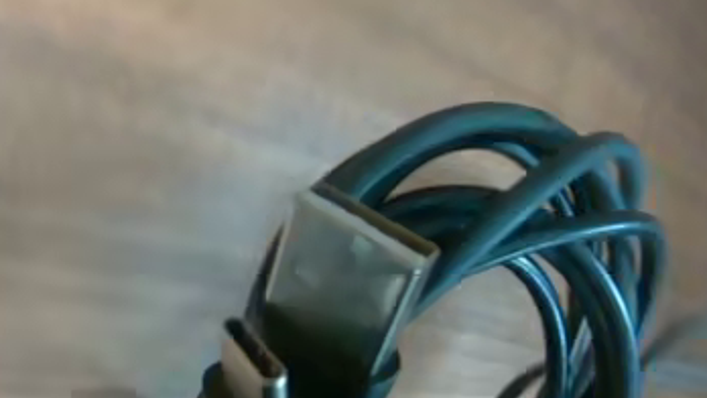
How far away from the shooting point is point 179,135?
0.796 ft

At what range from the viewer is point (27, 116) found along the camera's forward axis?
0.205 metres

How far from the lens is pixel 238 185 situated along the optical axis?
0.860 feet

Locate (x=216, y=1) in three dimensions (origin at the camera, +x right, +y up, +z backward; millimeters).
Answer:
(-53, 76, -248)

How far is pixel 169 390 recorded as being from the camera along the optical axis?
0.249m

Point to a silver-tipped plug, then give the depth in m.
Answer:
[271,372], 0.078 m

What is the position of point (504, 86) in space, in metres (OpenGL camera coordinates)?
(0.080, 0.061, -0.368)

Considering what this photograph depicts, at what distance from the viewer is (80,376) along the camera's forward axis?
0.225 metres

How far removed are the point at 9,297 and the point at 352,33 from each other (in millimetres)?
178

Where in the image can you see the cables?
(490, 135)

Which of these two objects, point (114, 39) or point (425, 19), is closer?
point (114, 39)

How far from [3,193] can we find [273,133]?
10.9 centimetres

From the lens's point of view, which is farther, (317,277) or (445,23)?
(445,23)

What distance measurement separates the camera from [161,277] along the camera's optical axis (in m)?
0.243

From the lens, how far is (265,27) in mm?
264

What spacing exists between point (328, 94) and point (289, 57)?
25 millimetres

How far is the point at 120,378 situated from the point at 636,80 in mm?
379

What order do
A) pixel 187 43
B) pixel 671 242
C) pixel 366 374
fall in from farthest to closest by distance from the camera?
pixel 671 242, pixel 187 43, pixel 366 374

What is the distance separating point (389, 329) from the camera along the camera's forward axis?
85mm
